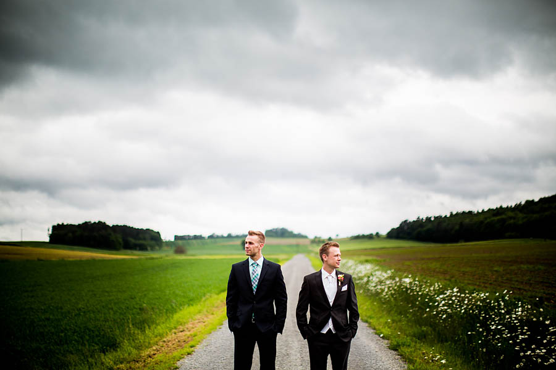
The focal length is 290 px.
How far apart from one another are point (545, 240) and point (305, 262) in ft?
149

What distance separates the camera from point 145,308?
14.0 metres

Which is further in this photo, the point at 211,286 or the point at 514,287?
the point at 211,286

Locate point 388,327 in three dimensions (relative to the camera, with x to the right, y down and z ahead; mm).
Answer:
(3737, 4847, 9703)

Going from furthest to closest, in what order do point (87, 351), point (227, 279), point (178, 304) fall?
1. point (227, 279)
2. point (178, 304)
3. point (87, 351)

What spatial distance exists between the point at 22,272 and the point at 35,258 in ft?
57.7

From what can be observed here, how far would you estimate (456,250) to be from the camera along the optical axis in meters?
59.3

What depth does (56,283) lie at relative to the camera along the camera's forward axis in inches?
987

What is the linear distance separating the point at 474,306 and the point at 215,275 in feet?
79.4

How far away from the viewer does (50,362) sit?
830 centimetres

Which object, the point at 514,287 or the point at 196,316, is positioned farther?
the point at 514,287

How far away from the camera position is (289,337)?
28.8ft

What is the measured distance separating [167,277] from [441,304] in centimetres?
2620

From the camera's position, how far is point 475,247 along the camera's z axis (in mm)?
60062

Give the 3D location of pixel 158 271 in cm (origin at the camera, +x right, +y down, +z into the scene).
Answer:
(-1538, 1109, 3684)

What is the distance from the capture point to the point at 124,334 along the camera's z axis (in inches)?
399

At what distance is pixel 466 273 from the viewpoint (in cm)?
2420

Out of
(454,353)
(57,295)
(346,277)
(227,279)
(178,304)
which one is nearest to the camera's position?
(346,277)

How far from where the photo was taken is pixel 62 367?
7.81 meters

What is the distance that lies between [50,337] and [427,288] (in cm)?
1557

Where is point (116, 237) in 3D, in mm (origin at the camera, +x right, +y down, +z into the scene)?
(-41968, 13561, 74375)

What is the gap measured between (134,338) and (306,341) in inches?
221

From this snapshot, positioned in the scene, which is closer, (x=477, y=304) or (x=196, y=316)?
(x=477, y=304)
